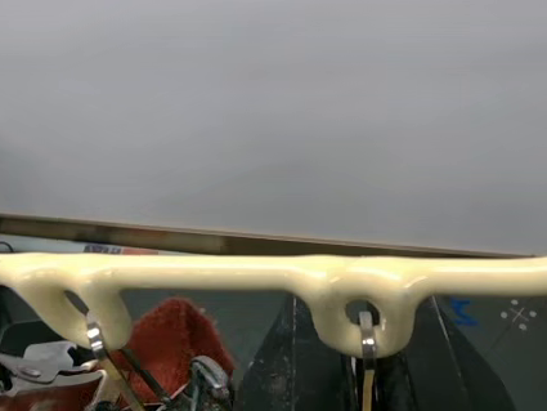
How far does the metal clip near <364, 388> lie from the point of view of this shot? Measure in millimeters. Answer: 73 mm
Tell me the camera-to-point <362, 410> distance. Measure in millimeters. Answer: 73 mm
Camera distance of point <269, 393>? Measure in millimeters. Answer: 65 mm
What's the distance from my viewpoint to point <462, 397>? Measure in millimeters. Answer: 63 mm
